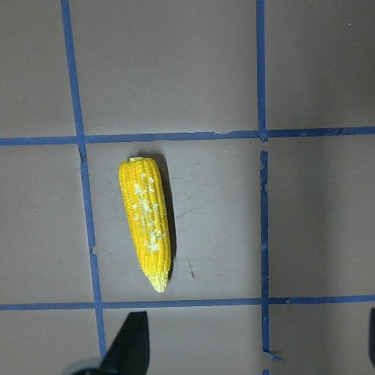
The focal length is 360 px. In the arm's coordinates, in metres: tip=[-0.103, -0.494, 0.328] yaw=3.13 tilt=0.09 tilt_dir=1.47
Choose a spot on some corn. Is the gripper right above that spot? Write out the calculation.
Corn: pixel (147, 222)
Going straight down, the gripper lands at: (238, 183)
Gap right in the image ~ -0.118 m
Gap up in the image ~ -0.042 m
Image right, in the arm's axes = (cos(yaw), sin(yaw)) = (cos(3.13), sin(3.13)) = (-1.000, 0.012)
Image up, in the arm's axes = (-sin(yaw), cos(yaw)) = (-0.012, -1.000)
Move = gap right * image right + gap up * image up = -0.118 * (-1.000, 0.012) + (-0.042) * (-0.012, -1.000) = (0.119, 0.041) m
Target = tip + move = (-0.103, -0.494) + (0.119, 0.041) = (0.016, -0.453) m
Distance to move = sqrt(0.119**2 + 0.041**2) = 0.126 m
Lined up (within 0.02 m)? 0.126 >= 0.02, so no
